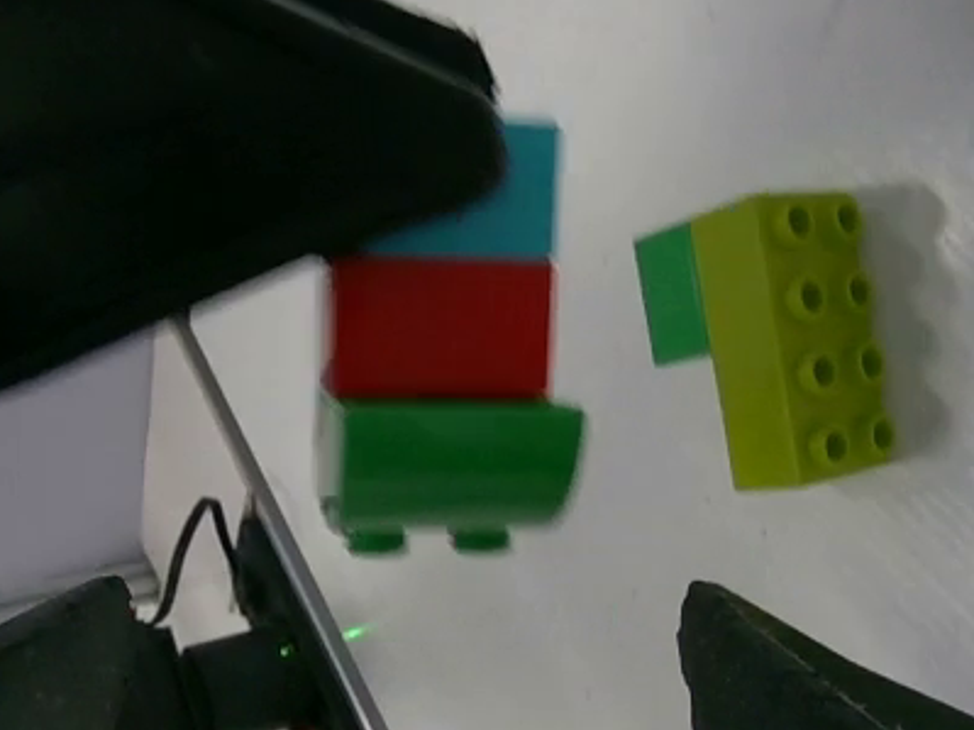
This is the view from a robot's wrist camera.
Prompt: Tap the green brick at 474,472 on its side farthest from the yellow-green lego at 784,279. Does it scoot right or left as the camera sees it?
Response: right

Prompt: To put the yellow-green lego at 784,279 at the image centre by sliding the object itself, should it move right or left?
Response: left

